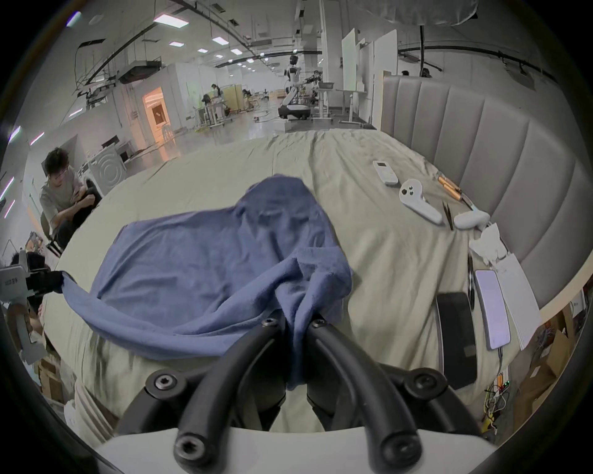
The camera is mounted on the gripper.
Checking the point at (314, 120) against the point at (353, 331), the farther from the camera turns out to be the point at (314, 120).
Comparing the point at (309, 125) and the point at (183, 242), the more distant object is the point at (309, 125).
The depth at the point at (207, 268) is 11.2 in.
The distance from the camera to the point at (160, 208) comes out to 17.6 in.
